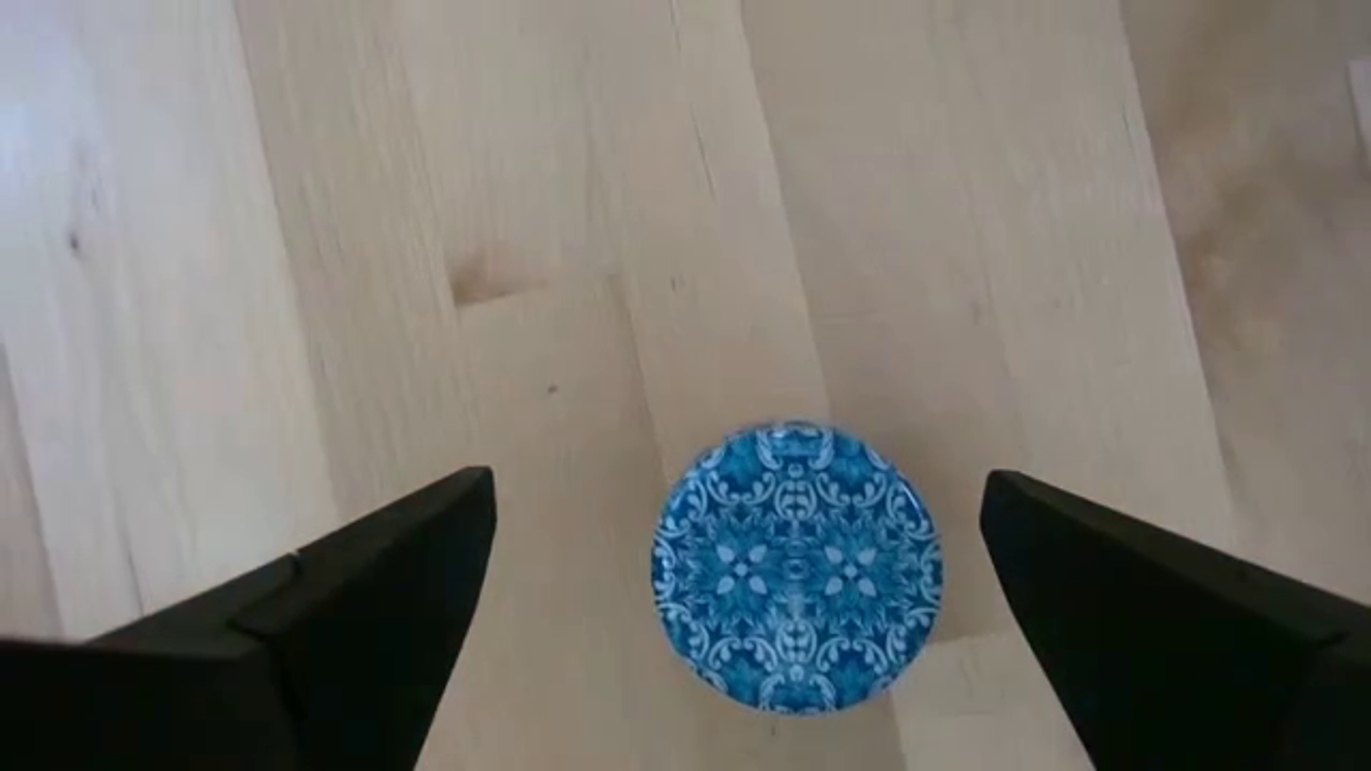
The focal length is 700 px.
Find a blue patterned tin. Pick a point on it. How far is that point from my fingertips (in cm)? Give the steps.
Where the fingertips would meet: pixel (751, 504), depth ≈ 10.9 cm
Blue patterned tin: pixel (797, 562), depth ≈ 14.5 cm
Forward = object depth − fingertip depth = 14.5 − 10.9 = 3.6 cm
Right of the fingertips ≈ 1.3 cm
Down from the fingertips ≈ 1.8 cm
Distance = √(forward² + right² + down²) = √(3.6² + 1.3² + 1.8²) = 4.2 cm
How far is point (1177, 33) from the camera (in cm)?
17.4
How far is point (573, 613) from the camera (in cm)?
18.9
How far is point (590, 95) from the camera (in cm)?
18.8
